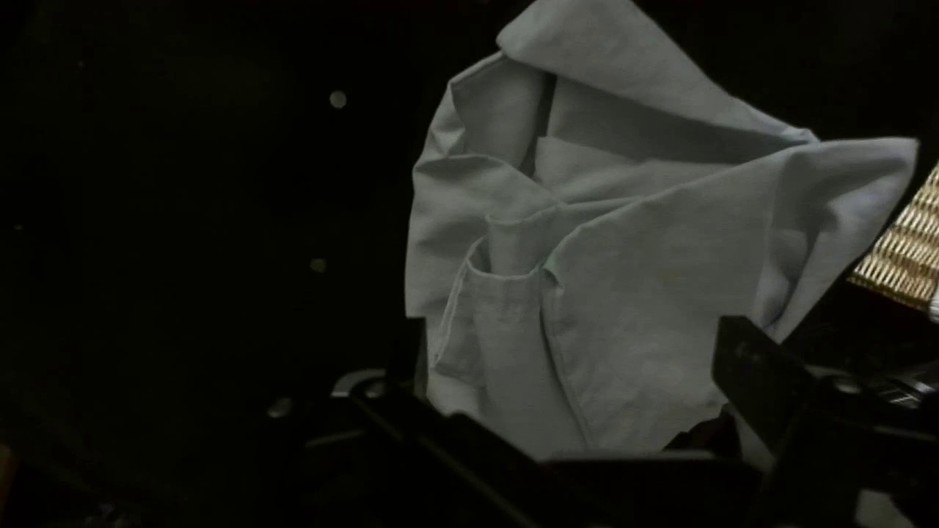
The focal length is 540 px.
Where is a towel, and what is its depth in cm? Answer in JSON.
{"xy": [652, 292], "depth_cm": 22.0}
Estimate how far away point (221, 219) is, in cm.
20.6
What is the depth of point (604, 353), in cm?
22.6
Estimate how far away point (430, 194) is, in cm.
22.0
